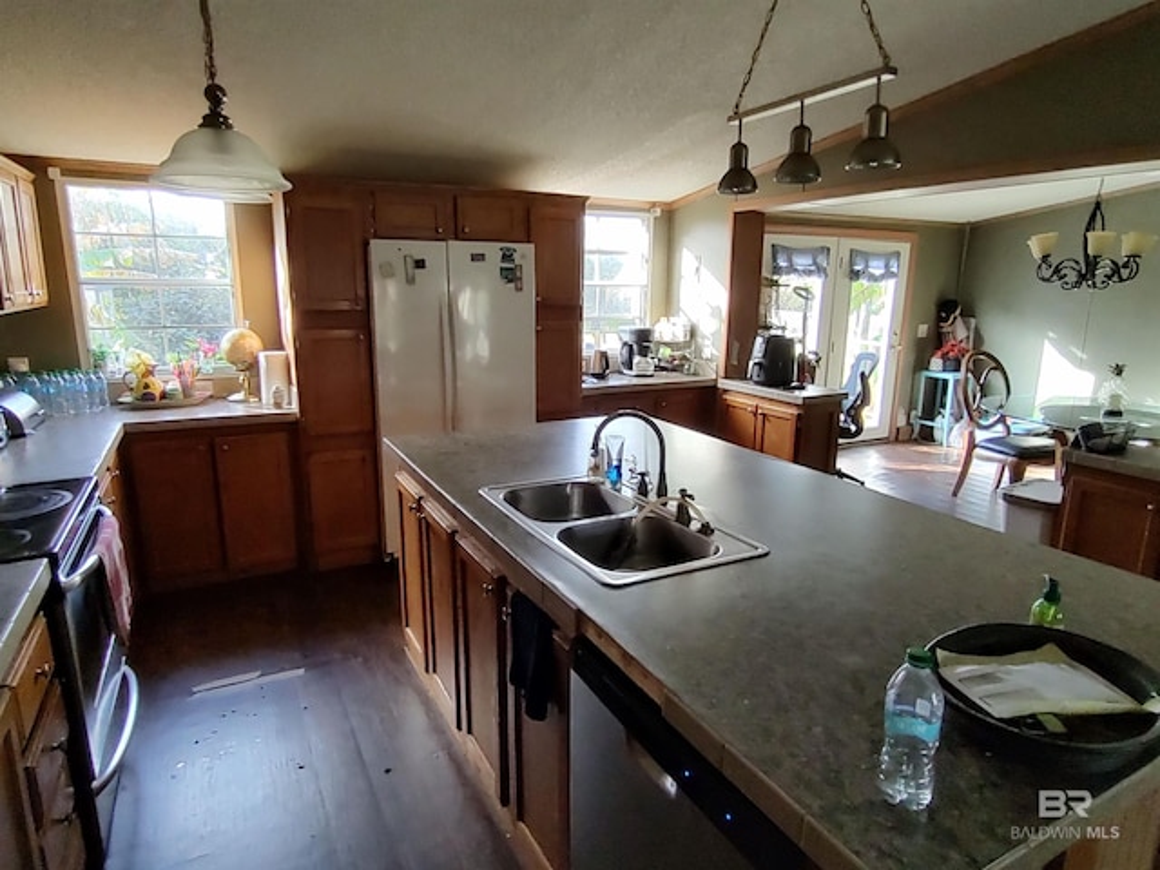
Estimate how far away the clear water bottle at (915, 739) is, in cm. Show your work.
Edge pixels: (920, 647), (904, 808)
Real size ≈ 20.1 cm
Size in the image = √((920 - 904)² + (808 - 647)²) = 162 px
Focal length ≈ 700 px
Depth = focal length × real size / size in the image = 700 × 20.1 / 162 = 86.9 cm
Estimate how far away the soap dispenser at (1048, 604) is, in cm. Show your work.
Edge pixels: (1050, 575), (1044, 626)
Real size ≈ 8.9 cm
Size in the image = √((1050 - 1044)² + (626 - 575)²) = 51 px
Depth = focal length × real size / size in the image = 700 × 8.9 / 51 = 122.2 cm
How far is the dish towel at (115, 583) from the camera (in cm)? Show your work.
Edge pixels: (100, 506), (128, 645)
Real size ≈ 41.8 cm
Size in the image = √((128 - 100)² + (645 - 506)²) = 142 px
Depth = focal length × real size / size in the image = 700 × 41.8 / 142 = 206.1 cm
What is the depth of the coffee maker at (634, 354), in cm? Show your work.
Edge pixels: (636, 327), (636, 374)
Real size ≈ 32.8 cm
Size in the image = 374 - 327 = 47 px
Depth = focal length × real size / size in the image = 700 × 32.8 / 47 = 488.5 cm
